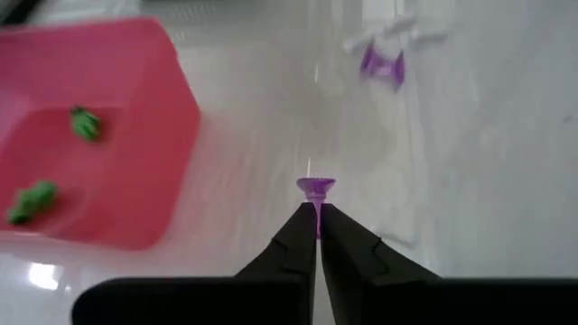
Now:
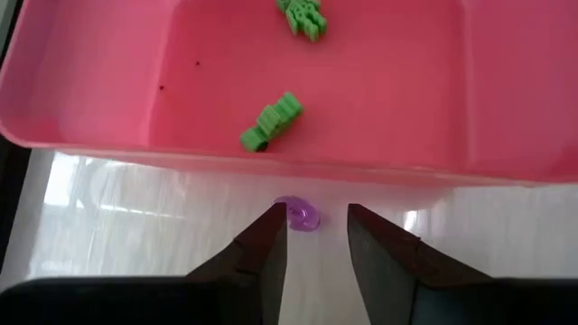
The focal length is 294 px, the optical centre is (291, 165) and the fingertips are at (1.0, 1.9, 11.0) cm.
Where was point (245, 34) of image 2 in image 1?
[53, 138]
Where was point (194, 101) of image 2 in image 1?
out of view
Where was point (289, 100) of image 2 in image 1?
[41, 186]
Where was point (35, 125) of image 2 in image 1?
out of view
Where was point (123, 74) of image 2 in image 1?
out of view
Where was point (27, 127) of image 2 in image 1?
out of view
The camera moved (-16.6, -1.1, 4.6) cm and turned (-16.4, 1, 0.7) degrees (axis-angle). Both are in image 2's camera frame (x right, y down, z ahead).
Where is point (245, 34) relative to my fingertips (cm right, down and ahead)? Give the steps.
Match in image 1: (53, 138)
Lens distortion: small
Corrected for the turn = (53, 138) rotated by (16.4, -1, -0.7) degrees = (26, 51)
Shift in x = 26 - 245 = -219 px
Pixels from centre = 26 - 291 = -265 px
Depth = (focal length * move right - pixels from centre * move ahead) / shift = (294 * (-16.6) - (-265) * 4.6) / (-219) = (-4880.4 - (-1219)) / (-219) = -3661.4 / (-219) = 16.7 cm
Right of the camera = (x - centre x) * depth / focal length = (245 - 291) * 16.7 / 294 = -2.6 cm
Down from the camera = (y - centre y) * depth / focal length = (34 - 165) * 16.7 / 294 = -7.4 cm
From the fingertips = (right, down, depth) - fingertips = (-2.6, -7.4, 16.7) - (1.0, 1.9, 11.0) = (-3.6, -9.3, 5.7) cm
Would the fingertips close on that exact spot? no
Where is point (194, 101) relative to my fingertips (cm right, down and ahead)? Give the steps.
Match in image 1: out of view, so can't triangulate
Depth: about 15.9 cm
Right of the camera = (x - centre x) * depth / focal length = (194 - 291) * 15.9 / 294 = -5.2 cm
Down from the camera = (y - centre y) * depth / focal length = (101 - 165) * 15.9 / 294 = -3.5 cm
From the fingertips = (right, down, depth) - fingertips = (-5.2, -3.5, 15.9) - (1.0, 1.9, 11.0) = (-6.2, -5.4, 4.9) cm
Would the fingertips close on that exact spot? no
